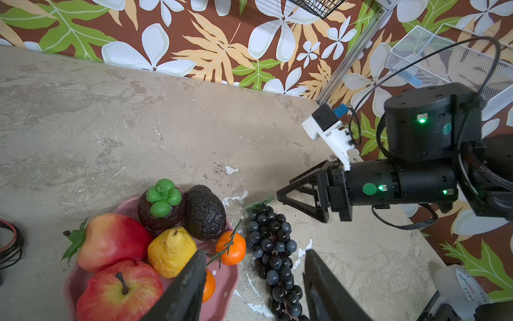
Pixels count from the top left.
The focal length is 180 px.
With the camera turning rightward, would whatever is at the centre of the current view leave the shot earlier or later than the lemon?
later
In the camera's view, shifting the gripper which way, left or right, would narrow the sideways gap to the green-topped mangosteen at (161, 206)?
left
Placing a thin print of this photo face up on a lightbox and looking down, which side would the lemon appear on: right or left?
left
